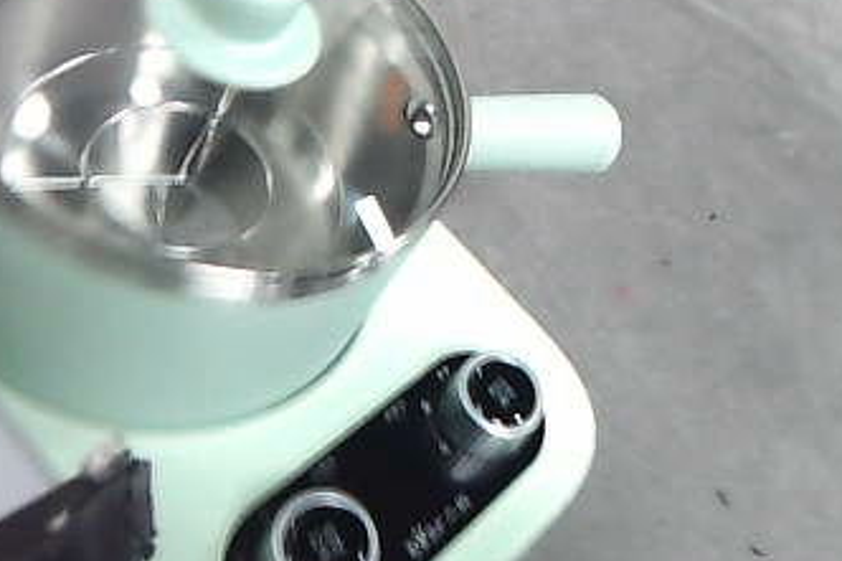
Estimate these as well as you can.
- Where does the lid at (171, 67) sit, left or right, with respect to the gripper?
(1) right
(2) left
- (2)
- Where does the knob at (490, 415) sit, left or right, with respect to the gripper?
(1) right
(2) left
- (2)
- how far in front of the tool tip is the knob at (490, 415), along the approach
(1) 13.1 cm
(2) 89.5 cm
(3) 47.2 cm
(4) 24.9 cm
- (4)
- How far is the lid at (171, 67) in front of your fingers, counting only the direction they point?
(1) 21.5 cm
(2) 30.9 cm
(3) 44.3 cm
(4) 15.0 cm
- (1)
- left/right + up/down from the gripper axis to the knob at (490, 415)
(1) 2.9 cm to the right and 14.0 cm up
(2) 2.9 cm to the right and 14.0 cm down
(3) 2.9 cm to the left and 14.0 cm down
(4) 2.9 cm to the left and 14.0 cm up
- (3)
